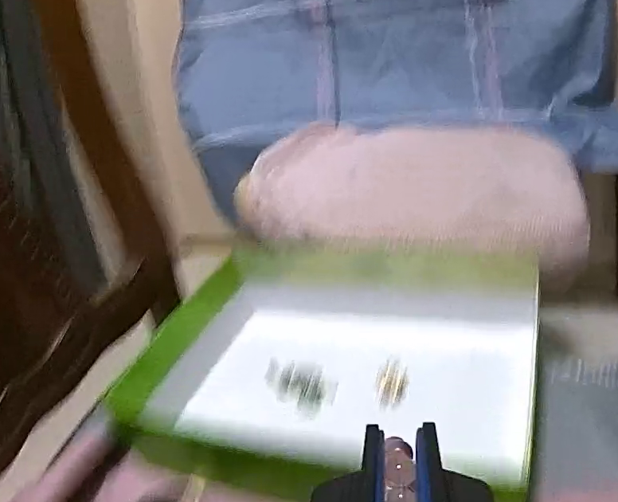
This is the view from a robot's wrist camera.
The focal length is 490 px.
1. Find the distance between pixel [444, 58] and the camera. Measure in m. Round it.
The camera is 0.94 m from pixel [444, 58].
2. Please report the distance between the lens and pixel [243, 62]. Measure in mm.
Depth: 1029 mm.
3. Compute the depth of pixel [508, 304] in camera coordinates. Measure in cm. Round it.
About 37 cm.
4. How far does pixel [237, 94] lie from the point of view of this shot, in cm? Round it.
It's about 103 cm away.
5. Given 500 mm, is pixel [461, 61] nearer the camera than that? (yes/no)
no
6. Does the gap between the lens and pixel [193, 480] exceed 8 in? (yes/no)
yes
